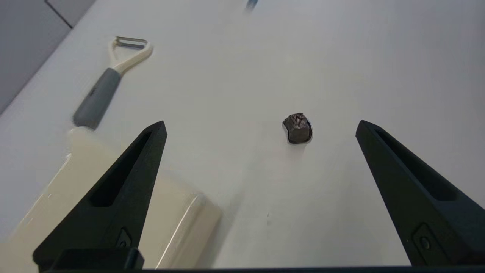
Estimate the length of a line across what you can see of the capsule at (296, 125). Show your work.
Real size ≈ 3.5 cm
Endpoints: (293, 113), (302, 143)
Size in the image = √((302 − 293)² + (143 − 113)²) = 31 px
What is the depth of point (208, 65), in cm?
32.4
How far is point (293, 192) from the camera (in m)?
0.252
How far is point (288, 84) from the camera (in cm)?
29.9
